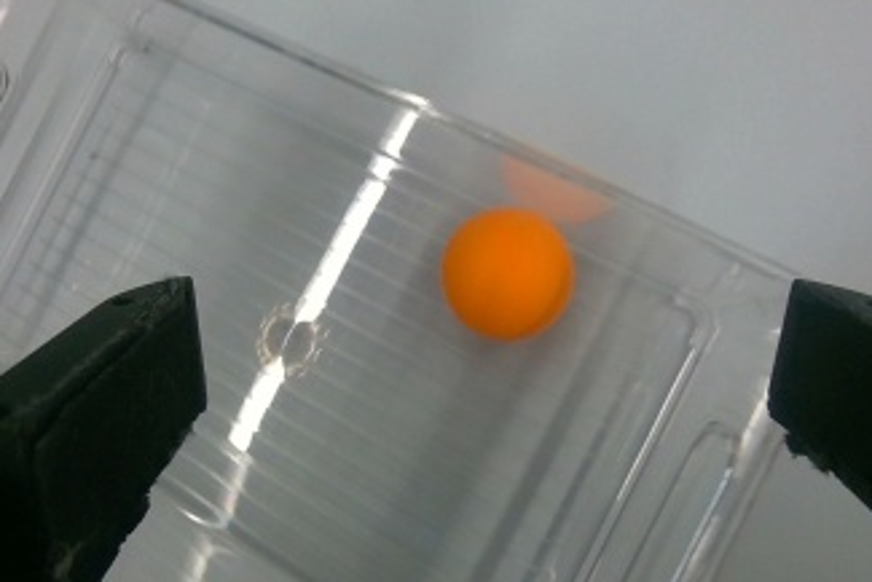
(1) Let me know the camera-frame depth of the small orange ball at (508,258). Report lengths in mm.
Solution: 168 mm
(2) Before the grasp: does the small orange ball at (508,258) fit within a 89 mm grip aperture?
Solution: yes
